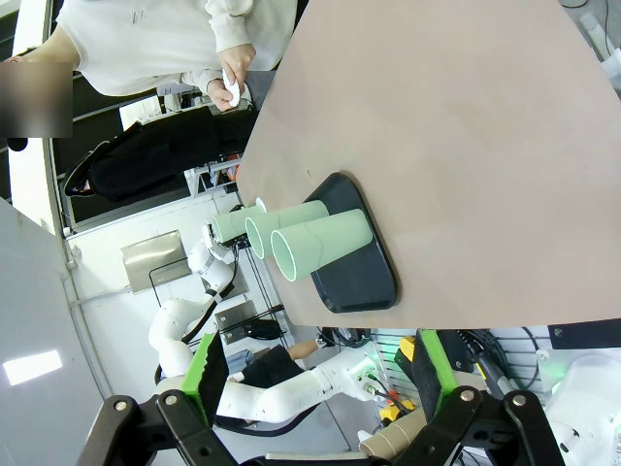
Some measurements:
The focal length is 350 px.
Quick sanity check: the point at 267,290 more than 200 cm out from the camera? yes
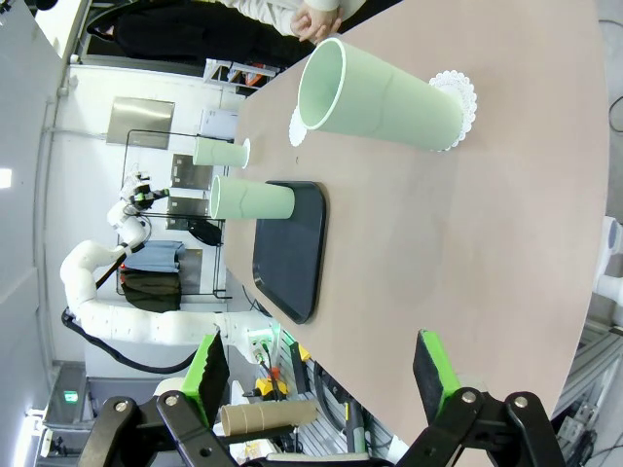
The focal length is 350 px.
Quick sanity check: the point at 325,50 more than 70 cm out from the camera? no
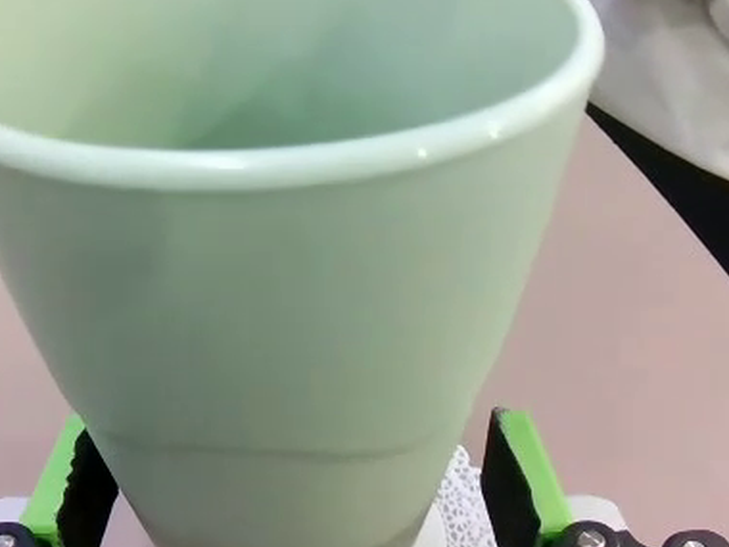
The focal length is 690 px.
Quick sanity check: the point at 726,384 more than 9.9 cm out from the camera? yes
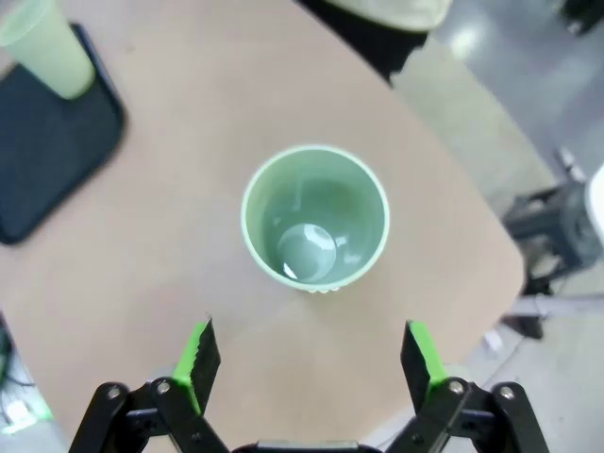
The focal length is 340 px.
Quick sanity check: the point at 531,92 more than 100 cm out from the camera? yes
